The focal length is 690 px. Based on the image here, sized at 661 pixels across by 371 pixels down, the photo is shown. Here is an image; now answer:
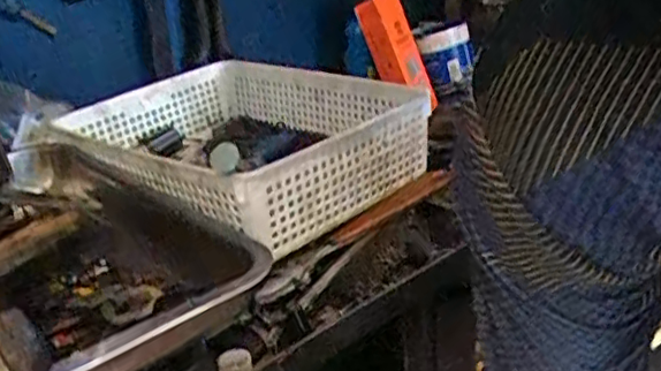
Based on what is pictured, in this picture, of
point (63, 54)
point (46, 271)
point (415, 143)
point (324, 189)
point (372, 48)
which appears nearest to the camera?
point (46, 271)

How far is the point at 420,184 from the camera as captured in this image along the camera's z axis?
0.64m

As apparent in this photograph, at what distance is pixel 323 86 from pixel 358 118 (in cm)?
5.6

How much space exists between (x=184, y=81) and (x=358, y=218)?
32.6 centimetres

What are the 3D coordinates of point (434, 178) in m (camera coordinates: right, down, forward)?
(0.098, -0.007, 0.651)

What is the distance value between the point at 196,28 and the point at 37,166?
267mm

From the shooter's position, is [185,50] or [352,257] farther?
[185,50]

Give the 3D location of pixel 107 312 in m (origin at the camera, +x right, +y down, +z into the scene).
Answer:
(-0.150, 0.086, 0.467)

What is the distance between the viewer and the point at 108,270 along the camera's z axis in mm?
518

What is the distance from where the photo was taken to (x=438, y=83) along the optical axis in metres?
0.99

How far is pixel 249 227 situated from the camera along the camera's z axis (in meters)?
0.53

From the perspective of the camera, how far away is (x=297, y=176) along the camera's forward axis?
0.54m

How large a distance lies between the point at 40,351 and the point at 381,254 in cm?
31.7

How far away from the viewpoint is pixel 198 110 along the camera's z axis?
0.83m

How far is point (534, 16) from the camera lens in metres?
1.00

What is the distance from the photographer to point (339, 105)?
744 mm

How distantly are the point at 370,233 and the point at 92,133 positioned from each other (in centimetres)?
34.4

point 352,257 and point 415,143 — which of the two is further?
point 415,143

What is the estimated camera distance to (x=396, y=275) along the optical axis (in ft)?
1.86

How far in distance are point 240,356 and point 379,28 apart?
1.834 feet

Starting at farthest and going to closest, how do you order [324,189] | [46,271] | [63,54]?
[63,54], [324,189], [46,271]

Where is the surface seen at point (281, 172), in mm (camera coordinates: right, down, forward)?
(-37, -10, 528)

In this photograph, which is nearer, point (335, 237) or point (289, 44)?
point (335, 237)
